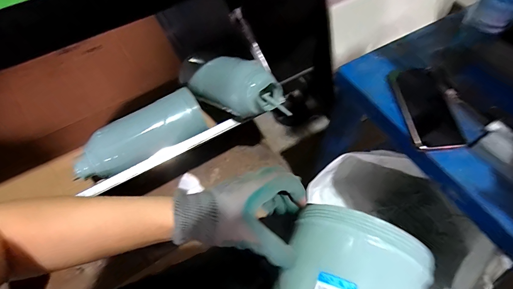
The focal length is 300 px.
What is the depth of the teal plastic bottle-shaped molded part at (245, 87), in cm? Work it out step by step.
Edges: (187, 83), (283, 93)
Physical size ≈ 26.0 cm
Size in pixels = √((283 − 187)² + (93 − 83)²) = 97 px
Distance from the camera = focal length × physical size ÷ size in pixels = 300 × 26.0 ÷ 97 = 80.4 cm
